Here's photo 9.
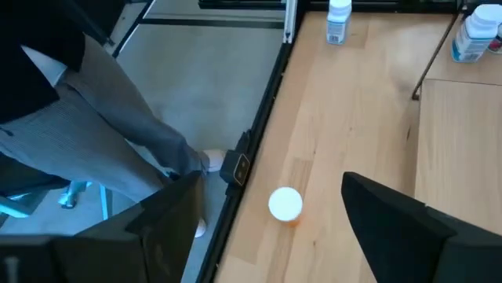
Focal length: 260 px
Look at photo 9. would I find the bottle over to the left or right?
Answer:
Right
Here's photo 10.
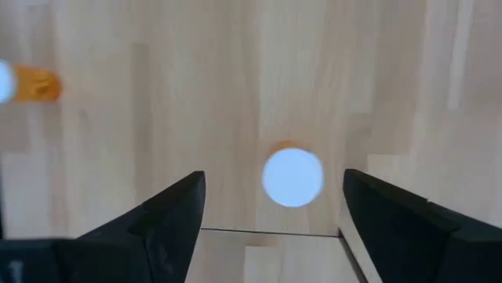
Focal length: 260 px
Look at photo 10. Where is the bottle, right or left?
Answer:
Left
